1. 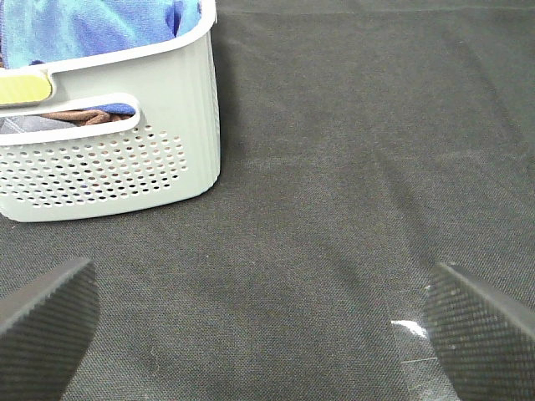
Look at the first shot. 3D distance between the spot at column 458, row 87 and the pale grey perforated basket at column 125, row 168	44.9 centimetres
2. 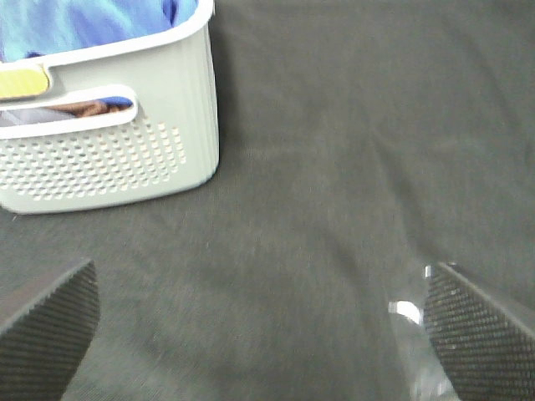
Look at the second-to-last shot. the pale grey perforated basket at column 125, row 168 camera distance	37.6 centimetres
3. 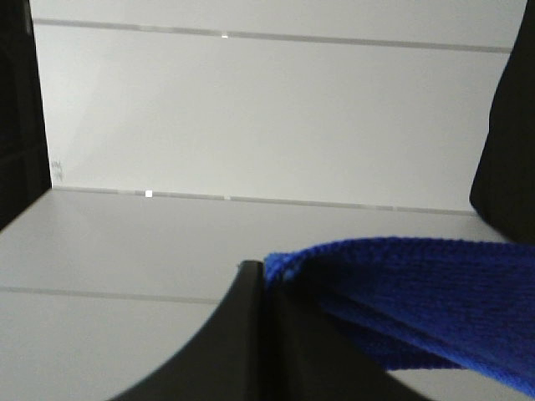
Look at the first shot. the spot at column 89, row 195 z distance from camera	39.5 centimetres
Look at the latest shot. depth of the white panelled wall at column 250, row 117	103.8 centimetres
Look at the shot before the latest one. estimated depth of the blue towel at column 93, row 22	46.8 centimetres
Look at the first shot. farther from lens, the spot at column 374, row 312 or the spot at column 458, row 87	the spot at column 458, row 87
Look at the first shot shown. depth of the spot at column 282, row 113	53.6 centimetres
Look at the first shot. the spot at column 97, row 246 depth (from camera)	41.3 centimetres
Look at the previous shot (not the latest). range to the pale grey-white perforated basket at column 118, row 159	37.2 centimetres
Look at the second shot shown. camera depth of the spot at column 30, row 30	48.9 centimetres
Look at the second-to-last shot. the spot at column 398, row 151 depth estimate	48.0 centimetres
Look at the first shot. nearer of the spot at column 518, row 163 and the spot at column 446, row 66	the spot at column 518, row 163
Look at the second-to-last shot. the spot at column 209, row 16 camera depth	31.1 centimetres
